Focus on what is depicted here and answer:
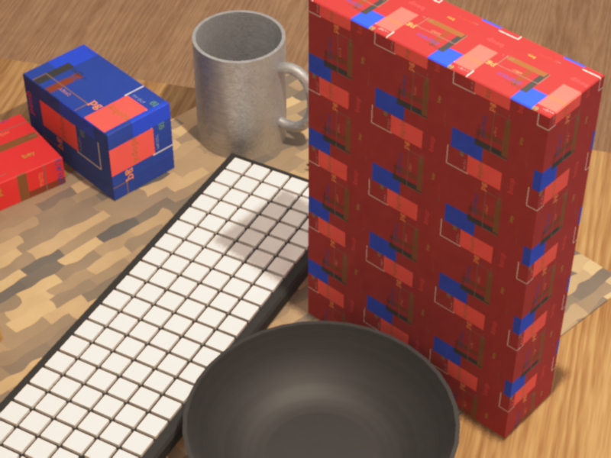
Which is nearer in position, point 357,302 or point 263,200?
point 357,302

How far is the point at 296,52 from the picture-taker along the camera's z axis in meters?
3.00

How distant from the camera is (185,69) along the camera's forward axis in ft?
9.69

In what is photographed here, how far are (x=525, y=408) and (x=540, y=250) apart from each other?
0.17 m

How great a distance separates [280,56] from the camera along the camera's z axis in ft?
4.06

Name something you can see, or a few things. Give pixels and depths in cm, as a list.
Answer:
- box [100, 120]: 120.8 cm
- mug [244, 88]: 123.3 cm

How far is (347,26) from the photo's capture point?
931mm

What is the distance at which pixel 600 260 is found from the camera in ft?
3.90

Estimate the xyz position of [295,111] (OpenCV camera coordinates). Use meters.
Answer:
(-0.010, -0.110, 1.338)

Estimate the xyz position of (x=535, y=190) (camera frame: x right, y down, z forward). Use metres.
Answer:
(0.143, -0.024, 0.888)

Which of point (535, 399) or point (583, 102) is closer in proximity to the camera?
point (583, 102)

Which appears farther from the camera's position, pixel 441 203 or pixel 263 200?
pixel 263 200

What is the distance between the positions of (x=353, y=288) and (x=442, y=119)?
20.8cm

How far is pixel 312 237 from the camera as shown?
108.1 cm

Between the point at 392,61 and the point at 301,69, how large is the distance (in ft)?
1.06

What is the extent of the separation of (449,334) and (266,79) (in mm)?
325

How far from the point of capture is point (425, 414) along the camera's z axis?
1033mm

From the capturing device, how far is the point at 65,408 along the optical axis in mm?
1043
